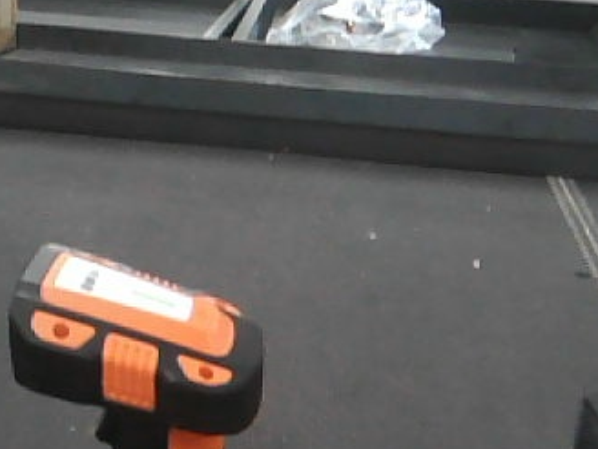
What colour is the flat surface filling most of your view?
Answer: It is dark grey.
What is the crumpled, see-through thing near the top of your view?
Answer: It looks like a piece of clear plastic, such as a bag or wrapping.
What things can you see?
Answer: An orange and black tool-like device, crumpled clear plastic, dark ledges, a dark grey surface
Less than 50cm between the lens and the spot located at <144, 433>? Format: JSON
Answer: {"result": true}
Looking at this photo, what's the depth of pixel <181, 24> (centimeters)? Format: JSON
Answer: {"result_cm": 173.3}
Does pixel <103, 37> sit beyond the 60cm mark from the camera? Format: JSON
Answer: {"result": true}
